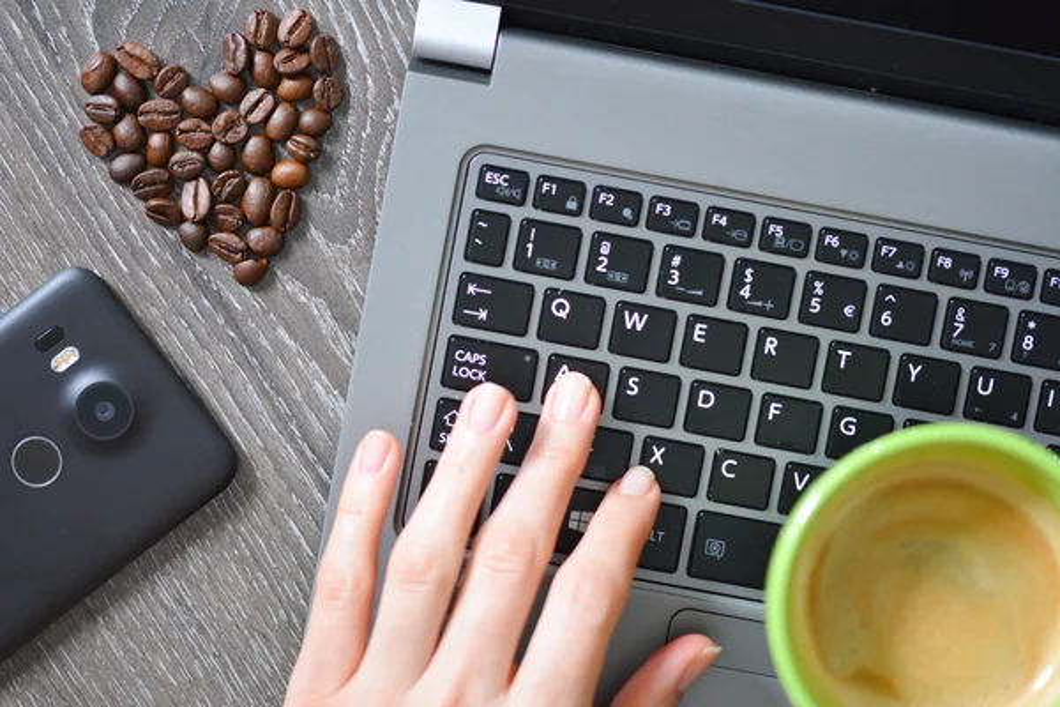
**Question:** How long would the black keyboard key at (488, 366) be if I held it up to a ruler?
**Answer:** About 25 mm

